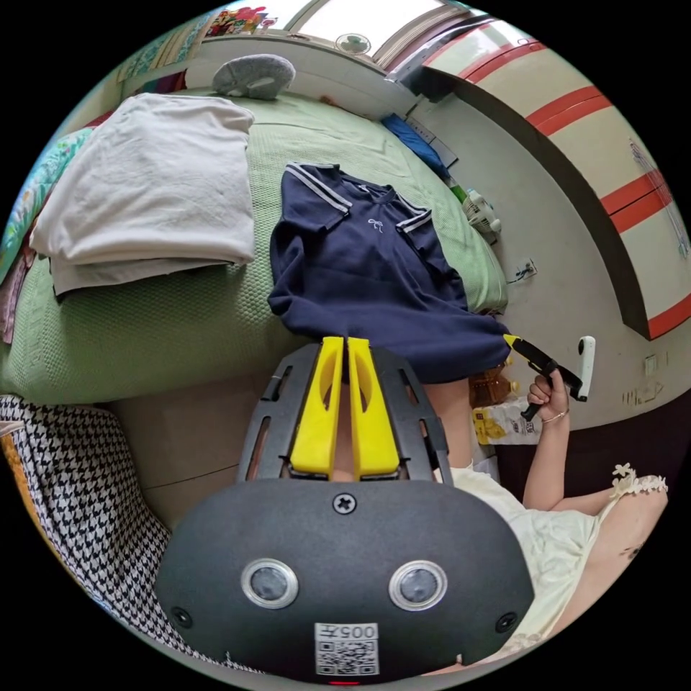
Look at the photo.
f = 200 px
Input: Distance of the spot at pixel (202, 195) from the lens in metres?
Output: The photo places the spot at pixel (202, 195) at a depth of 0.150 m.
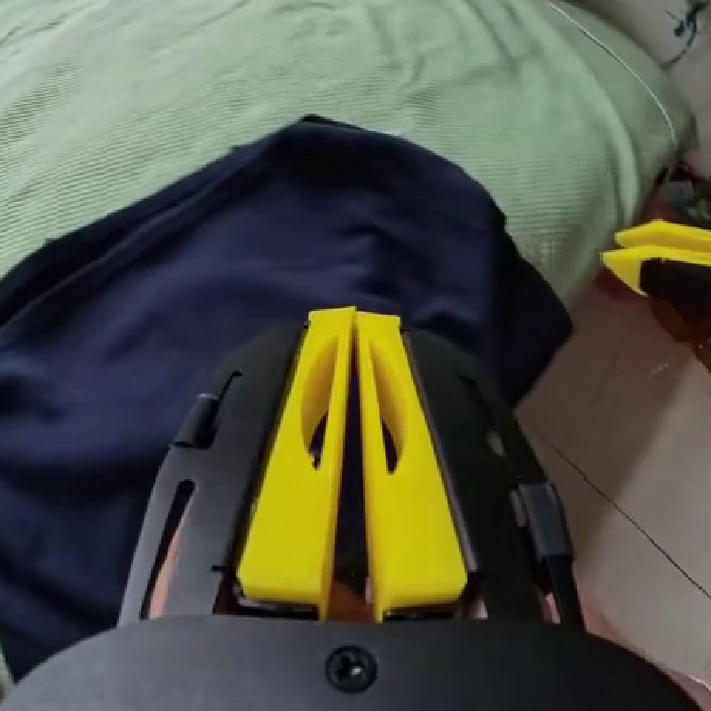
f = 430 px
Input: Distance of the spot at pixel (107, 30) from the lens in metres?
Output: The photo places the spot at pixel (107, 30) at a depth of 0.431 m.
